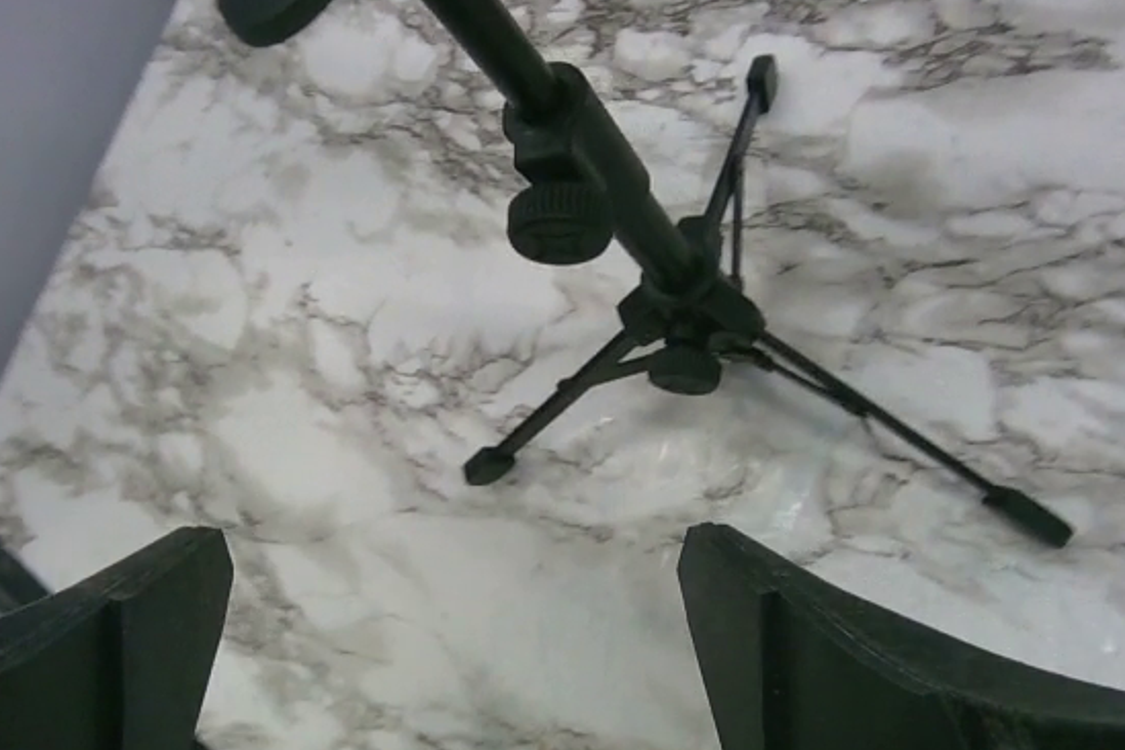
What's the camera's distance to the small knurled knob at (560, 220)? Answer in centimetres.
16.2 centimeters, roughly.

Would the small knurled knob at (560, 220) go between two walls 4 centimeters apart?
yes

